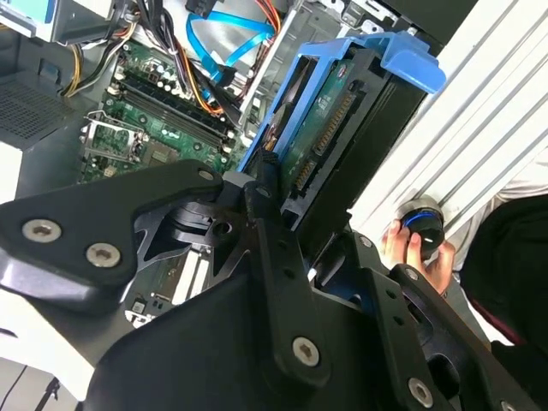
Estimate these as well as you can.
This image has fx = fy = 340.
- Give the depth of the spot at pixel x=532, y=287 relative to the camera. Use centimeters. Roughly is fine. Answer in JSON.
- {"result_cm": 66}
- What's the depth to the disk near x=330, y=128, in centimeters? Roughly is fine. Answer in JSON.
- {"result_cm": 11}
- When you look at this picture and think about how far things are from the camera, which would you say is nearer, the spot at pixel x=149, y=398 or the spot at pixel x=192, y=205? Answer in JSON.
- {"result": "spot at pixel x=149, y=398"}
